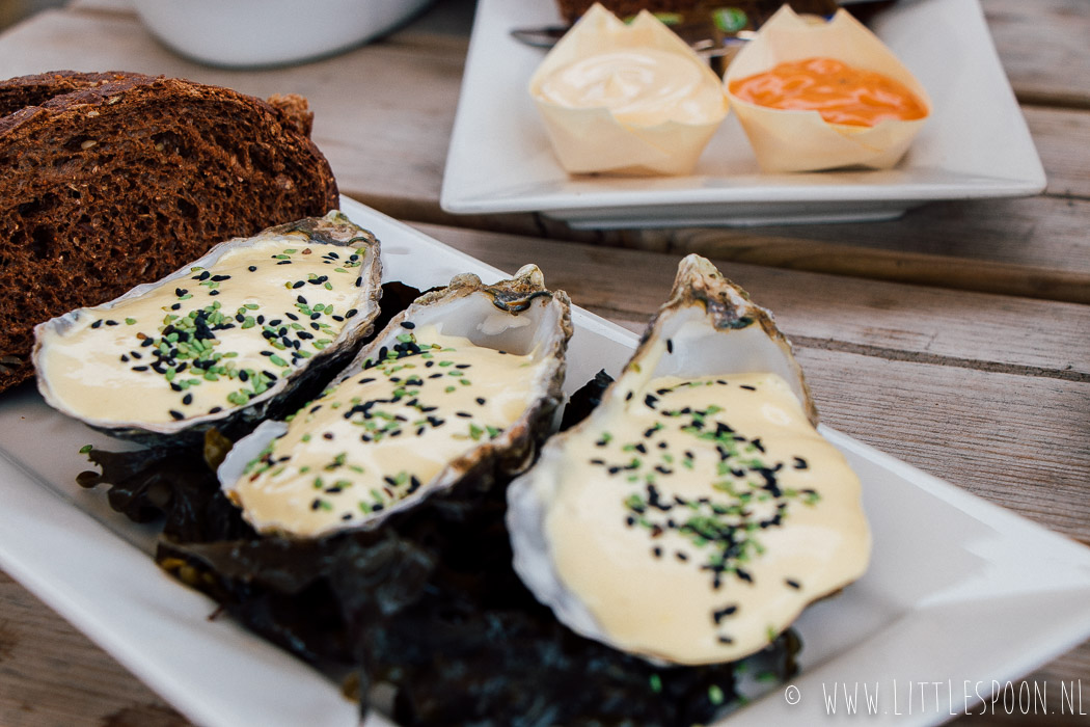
Would the paper sauce cup at [810, 128] go between two walls 0.1 m apart? -> yes
Report the depth value at the cream sauce on oyster at [205, 334]. -> 0.300 m
What width must the gripper clear to close on the oyster shell at [693, 490]? -> 0.068 m
So how long's the orange sauce in paper cup at [830, 92]? -> 0.068 m
